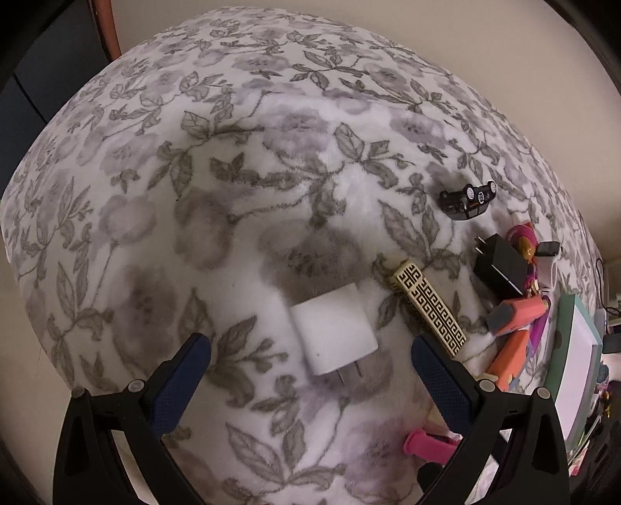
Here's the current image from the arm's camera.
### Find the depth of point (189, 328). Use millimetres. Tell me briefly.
Estimated at 139 mm.

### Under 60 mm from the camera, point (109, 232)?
no

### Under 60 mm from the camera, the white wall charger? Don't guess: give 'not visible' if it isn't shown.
no

